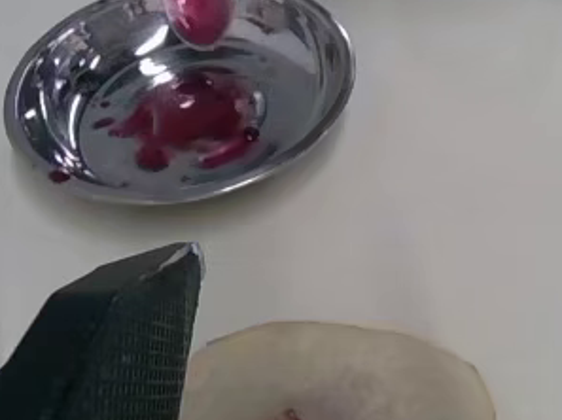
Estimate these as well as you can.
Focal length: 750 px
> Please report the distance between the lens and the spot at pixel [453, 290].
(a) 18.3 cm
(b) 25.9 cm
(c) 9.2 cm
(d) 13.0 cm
b
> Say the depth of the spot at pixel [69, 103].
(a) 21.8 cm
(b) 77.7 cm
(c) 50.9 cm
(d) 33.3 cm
d
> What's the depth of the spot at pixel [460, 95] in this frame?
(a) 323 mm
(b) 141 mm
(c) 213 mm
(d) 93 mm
a
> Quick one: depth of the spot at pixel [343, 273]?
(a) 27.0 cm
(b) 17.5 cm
a
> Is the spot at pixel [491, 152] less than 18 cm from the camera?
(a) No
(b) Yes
a
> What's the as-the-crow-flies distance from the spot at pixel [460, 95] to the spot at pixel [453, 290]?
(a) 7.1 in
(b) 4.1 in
b
